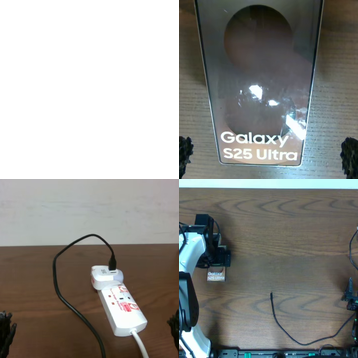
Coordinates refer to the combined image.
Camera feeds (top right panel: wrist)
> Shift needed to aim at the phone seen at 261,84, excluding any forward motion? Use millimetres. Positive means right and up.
(-3, +24)
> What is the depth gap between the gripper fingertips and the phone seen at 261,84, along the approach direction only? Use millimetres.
36
